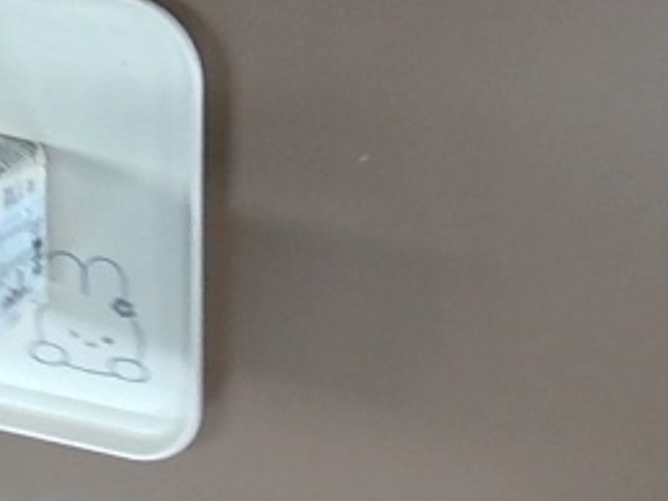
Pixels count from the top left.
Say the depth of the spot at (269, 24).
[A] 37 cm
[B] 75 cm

[A]

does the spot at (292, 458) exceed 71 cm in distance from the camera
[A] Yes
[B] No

[B]

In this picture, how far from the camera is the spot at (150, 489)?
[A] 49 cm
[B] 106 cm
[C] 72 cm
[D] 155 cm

[A]

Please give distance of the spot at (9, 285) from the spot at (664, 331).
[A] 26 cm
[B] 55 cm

[A]

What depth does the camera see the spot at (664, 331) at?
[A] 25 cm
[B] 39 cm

[B]

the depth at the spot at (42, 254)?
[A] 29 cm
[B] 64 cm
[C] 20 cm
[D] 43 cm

[D]

